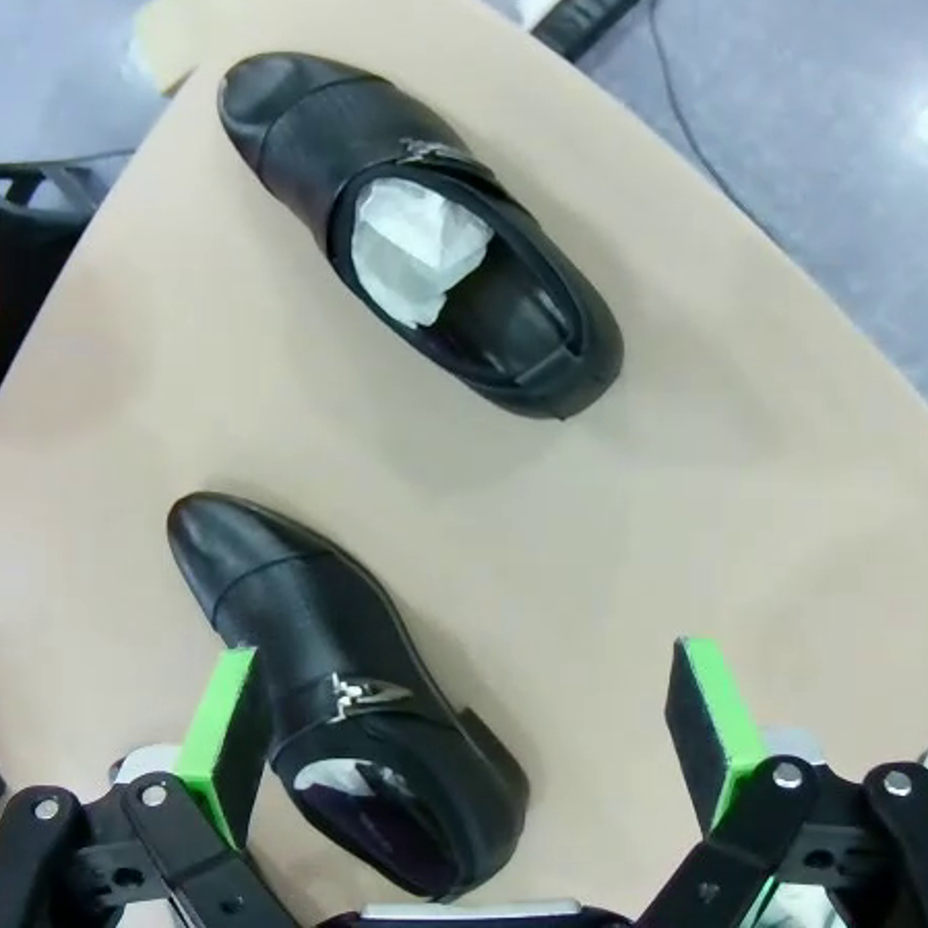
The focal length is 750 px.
width across the black shoe at (526, 329): 7.8 cm
